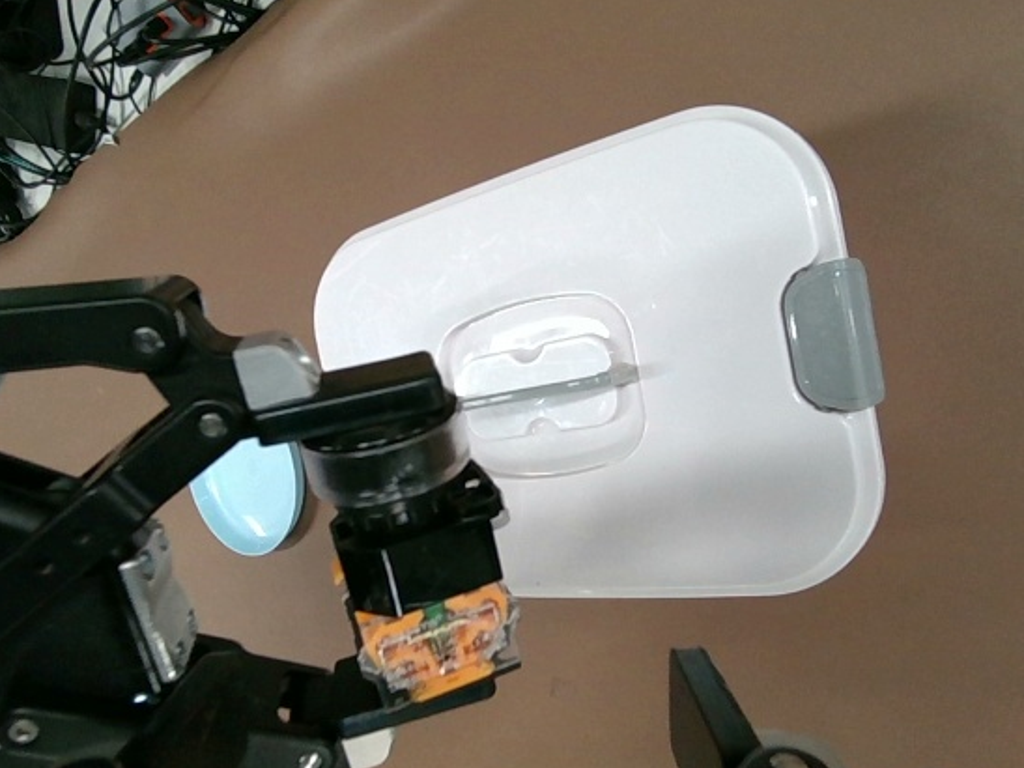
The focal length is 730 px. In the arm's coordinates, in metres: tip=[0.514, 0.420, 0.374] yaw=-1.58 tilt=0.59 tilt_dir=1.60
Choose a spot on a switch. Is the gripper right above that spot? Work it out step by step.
Switch: pixel (410, 531)
Spot straight below the gripper: (457, 664)
Gap right in the image ≈ 0.015 m, after correcting for the viewing angle (in raw pixels, the point is left of the landing spot)
Gap up in the image ≈ 0.042 m
Image right, in the arm's axes = (cos(yaw), sin(yaw)) = (cos(-1.58), sin(-1.58)) = (-0.009, -1.000)
Image up, in the arm's axes = (-sin(yaw), cos(yaw)) = (1.000, -0.009)
Move = gap right × image right + gap up × image up = 0.015 × (-0.009, -1.000) + 0.042 × (1.000, -0.009) = (0.042, -0.015) m
Target = tip + move = (0.514, 0.420) + (0.042, -0.015) = (0.556, 0.405) m
Distance to move = √(0.042² + (-0.015)²) = 0.045 m
Lined up (within 0.02 m)? 0.045 ≥ 0.02, so no
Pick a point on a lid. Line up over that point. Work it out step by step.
Lid: pixel (724, 324)
Spot straight below the gripper: (457, 664)
Gap right in the image ≈ -0.009 m, after correcting for the viewing angle (in raw pixels, the point is right of the landing spot)
Gap up in the image ≈ 0.069 m
Image right, in the arm's axes = (cos(yaw), sin(yaw)) = (cos(-1.58), sin(-1.58)) = (-0.009, -1.000)
Image up, in the arm's axes = (-sin(yaw), cos(yaw)) = (1.000, -0.009)
Move = gap right × image right + gap up × image up = -0.009 × (-0.009, -1.000) + 0.069 × (1.000, -0.009) = (0.069, 0.008) m
Target = tip + move = (0.514, 0.420) + (0.069, 0.008) = (0.583, 0.428) m
Distance to move = √(0.069² + 0.008²) = 0.069 m
Already lined up (within 0.02 m)? 0.069 ≥ 0.02, so no
